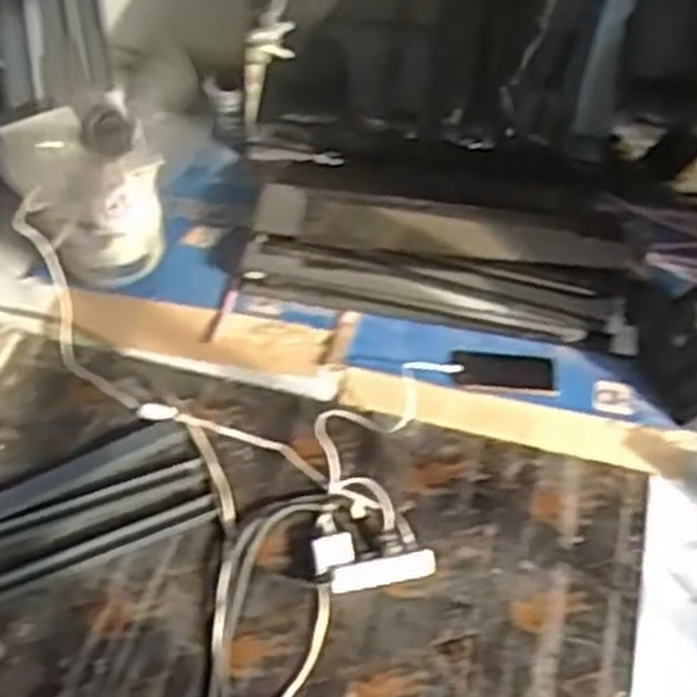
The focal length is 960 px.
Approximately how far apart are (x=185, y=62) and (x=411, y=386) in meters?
0.990

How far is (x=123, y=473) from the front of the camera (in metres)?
1.570

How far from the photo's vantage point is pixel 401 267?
1751 millimetres

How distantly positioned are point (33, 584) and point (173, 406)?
343 millimetres

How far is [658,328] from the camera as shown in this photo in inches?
66.77

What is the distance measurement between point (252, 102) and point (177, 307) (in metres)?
0.778

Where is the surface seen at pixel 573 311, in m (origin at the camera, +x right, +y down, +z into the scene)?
(0.400, -0.067, 1.710)

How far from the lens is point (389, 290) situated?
5.731 feet

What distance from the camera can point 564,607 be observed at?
56.38 inches

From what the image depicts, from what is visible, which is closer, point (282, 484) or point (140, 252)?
point (282, 484)

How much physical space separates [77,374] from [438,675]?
2.603 ft

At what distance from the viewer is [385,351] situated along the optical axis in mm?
1692

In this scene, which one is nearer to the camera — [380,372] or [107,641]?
[107,641]

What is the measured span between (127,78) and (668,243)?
1.263 metres

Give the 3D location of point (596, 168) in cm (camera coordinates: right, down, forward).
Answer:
(55.9, -40.5, 212.9)

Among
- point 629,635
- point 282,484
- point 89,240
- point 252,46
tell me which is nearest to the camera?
point 629,635

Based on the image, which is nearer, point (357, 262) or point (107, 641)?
point (107, 641)

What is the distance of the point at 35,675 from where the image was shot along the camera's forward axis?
4.587 feet

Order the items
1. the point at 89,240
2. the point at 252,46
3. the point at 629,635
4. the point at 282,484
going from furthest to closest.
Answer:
the point at 252,46
the point at 89,240
the point at 282,484
the point at 629,635

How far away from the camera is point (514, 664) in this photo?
1.394 metres

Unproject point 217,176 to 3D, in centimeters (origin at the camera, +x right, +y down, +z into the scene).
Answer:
(-27.3, -35.9, 197.7)

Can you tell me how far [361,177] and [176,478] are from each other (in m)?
0.856

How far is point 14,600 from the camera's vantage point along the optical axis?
145.4cm
